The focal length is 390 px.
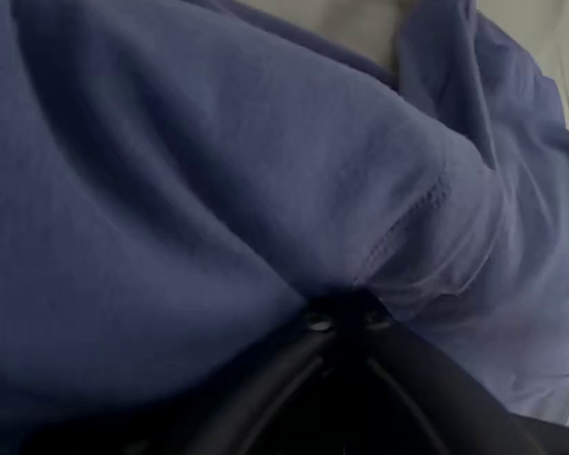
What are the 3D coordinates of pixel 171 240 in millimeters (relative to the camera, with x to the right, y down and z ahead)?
(-24, 3, 83)

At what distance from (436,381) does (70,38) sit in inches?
3.98

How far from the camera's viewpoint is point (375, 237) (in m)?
0.10

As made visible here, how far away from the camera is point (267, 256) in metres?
0.09

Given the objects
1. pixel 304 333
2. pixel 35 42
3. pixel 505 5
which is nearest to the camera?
pixel 35 42

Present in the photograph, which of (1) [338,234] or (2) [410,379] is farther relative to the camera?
(1) [338,234]

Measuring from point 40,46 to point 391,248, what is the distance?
97 millimetres

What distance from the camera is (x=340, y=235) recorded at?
96 millimetres

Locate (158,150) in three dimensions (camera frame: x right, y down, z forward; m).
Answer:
(-0.027, -0.015, 0.080)

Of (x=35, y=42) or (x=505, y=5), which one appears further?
(x=505, y=5)

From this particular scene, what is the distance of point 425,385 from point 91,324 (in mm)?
66

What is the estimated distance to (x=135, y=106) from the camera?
77 mm

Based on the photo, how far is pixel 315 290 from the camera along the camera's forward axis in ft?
0.32

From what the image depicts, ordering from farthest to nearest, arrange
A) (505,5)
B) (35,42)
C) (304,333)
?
(505,5), (304,333), (35,42)

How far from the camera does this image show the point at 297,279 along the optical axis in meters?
0.10

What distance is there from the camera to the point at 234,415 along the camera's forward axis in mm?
72

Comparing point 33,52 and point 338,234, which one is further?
point 338,234

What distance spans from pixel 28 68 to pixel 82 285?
45mm

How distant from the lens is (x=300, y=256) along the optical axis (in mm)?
94

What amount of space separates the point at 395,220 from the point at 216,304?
50 millimetres

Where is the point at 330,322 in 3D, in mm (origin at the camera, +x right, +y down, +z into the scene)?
(10, 23, 93)

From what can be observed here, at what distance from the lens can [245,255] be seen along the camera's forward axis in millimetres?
90
